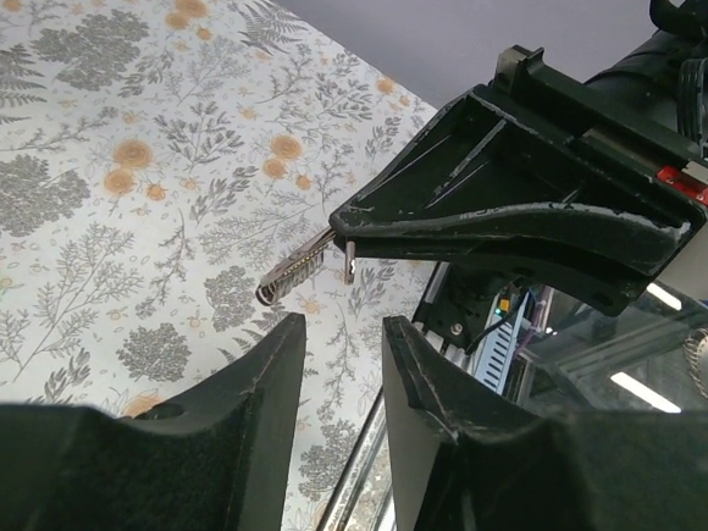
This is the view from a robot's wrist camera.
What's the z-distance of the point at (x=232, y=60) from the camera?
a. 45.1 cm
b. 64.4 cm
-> b
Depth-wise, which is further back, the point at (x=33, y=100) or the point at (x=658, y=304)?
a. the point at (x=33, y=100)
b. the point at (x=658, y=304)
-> b
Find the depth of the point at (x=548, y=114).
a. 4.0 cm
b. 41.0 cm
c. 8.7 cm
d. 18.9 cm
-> d
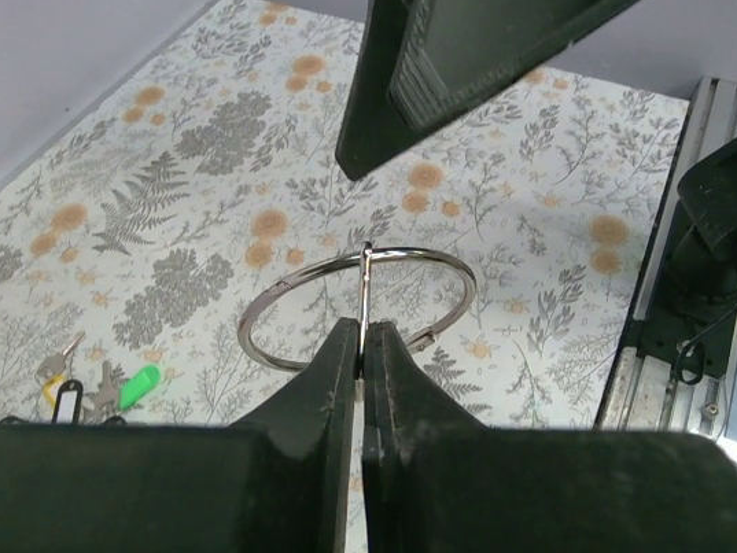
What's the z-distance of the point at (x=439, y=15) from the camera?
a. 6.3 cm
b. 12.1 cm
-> b
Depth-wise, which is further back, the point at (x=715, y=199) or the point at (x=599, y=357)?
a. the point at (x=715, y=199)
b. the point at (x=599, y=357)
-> b
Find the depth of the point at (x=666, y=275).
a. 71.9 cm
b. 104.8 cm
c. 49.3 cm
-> c
